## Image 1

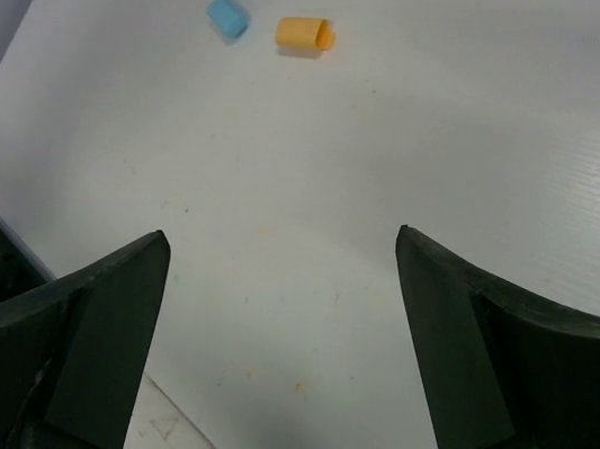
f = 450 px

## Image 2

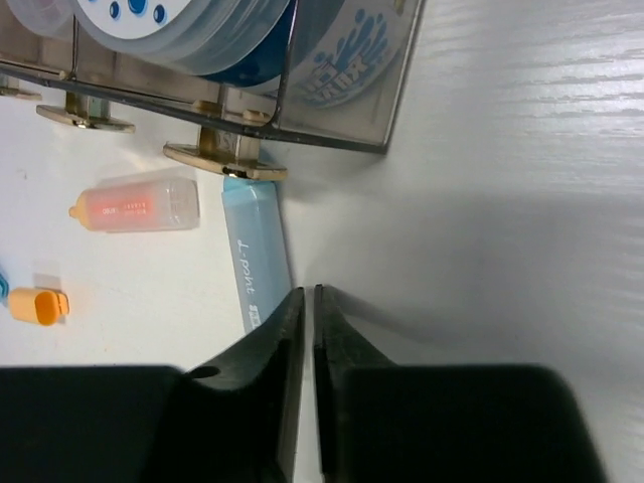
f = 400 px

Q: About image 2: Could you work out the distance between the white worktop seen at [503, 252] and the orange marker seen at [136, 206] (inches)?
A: They're about 6.2 inches apart.
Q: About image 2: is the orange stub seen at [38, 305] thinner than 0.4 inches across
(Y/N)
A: N
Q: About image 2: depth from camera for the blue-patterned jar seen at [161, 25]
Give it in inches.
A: Approximately 2.9 inches.
